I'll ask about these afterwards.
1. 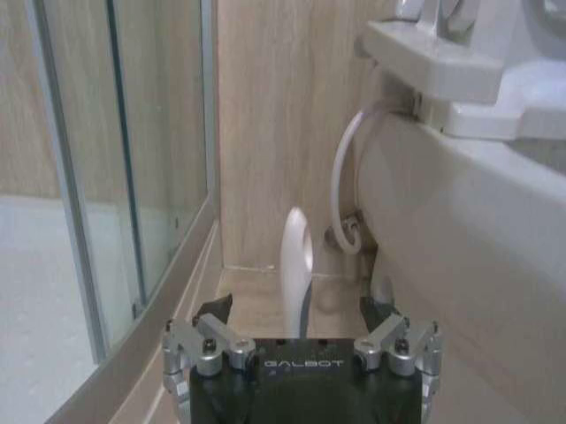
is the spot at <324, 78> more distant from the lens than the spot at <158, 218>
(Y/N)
Y
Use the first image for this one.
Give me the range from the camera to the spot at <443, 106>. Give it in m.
0.378 m
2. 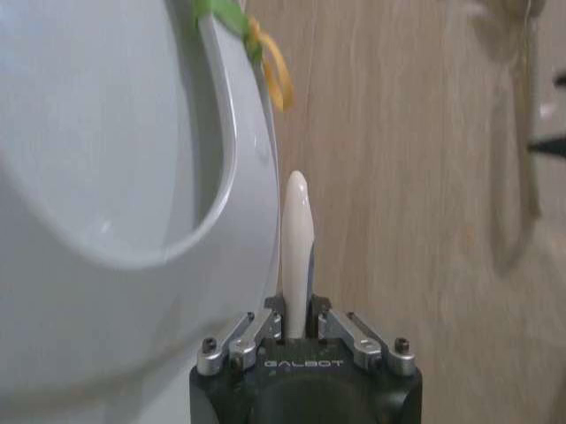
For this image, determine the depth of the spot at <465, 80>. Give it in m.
0.573 m
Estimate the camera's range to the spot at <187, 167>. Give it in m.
0.317 m
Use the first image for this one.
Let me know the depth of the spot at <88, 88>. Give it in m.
0.341 m
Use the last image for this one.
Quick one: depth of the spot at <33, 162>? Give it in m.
0.190 m
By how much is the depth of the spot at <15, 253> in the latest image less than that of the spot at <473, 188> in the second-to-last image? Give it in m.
0.167 m
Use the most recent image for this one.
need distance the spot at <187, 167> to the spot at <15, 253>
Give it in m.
0.181 m
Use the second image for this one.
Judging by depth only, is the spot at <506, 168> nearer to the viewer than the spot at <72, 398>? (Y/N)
N
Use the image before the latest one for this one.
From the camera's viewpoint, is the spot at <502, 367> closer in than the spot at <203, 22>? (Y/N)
Y
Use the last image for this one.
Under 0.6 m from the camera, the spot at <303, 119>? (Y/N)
N
